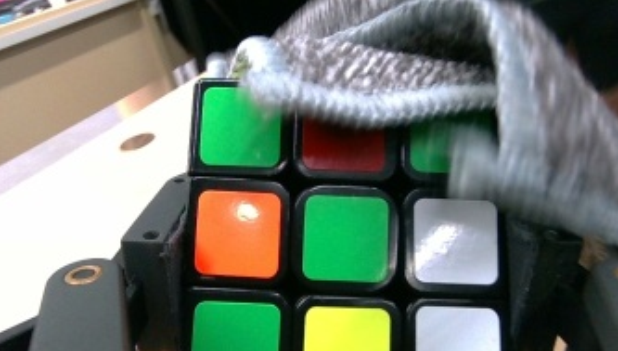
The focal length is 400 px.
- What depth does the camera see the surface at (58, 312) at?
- 59 millimeters
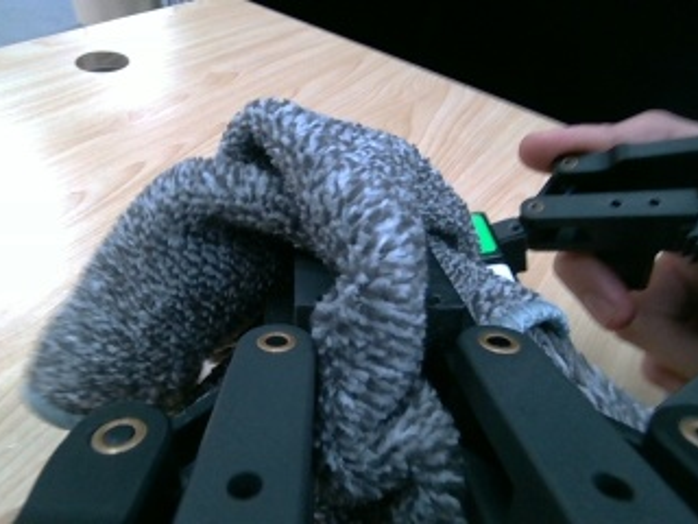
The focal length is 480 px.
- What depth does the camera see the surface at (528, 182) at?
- 399 millimeters
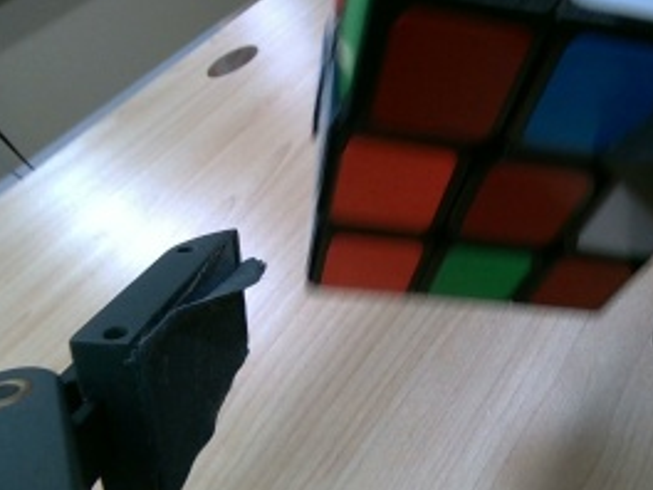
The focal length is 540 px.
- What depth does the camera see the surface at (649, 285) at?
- 170 millimeters
